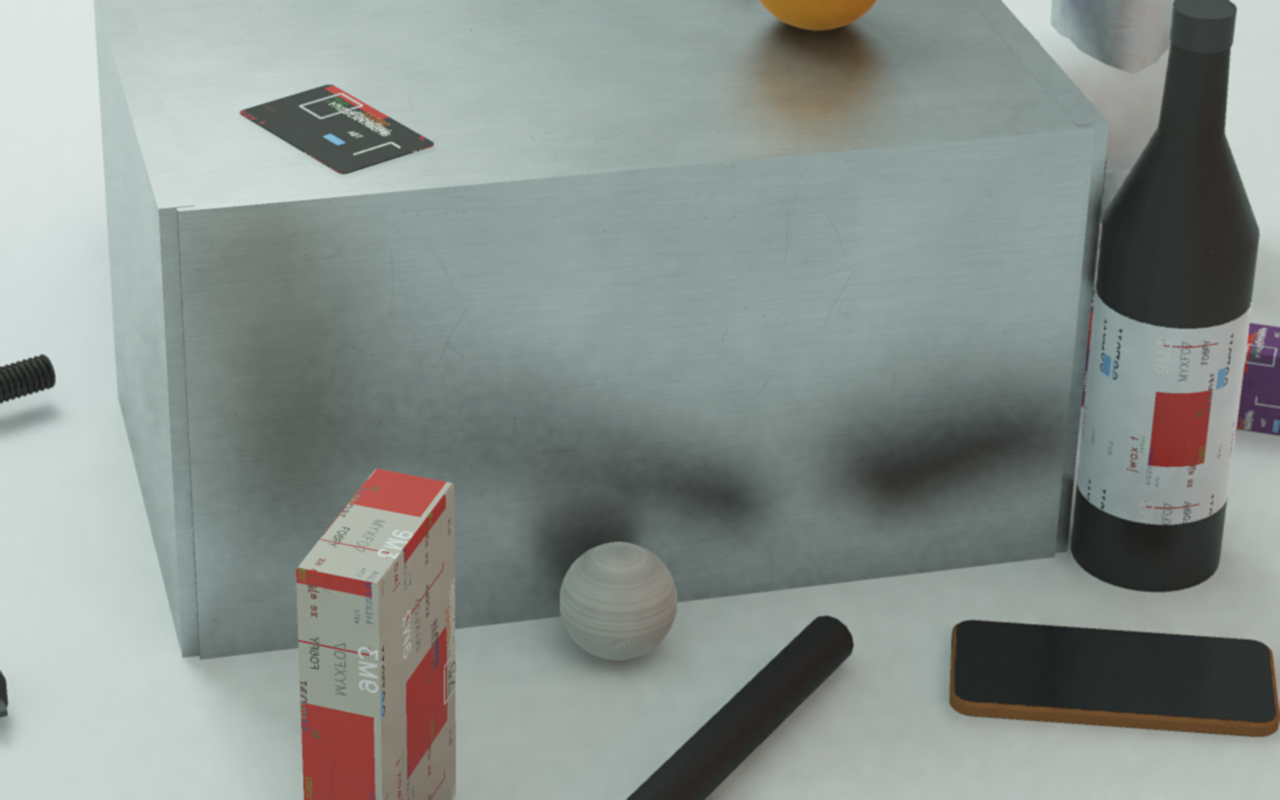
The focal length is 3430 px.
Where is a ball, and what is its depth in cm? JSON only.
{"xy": [618, 601], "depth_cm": 162.5}
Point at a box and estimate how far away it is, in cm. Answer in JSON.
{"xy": [380, 646], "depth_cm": 142.4}
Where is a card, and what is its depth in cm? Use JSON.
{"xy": [336, 129], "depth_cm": 161.1}
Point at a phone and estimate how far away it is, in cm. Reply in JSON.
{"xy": [1113, 678], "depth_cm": 164.0}
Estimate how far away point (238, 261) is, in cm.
155.4
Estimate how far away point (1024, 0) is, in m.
2.388
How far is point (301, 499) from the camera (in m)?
1.623
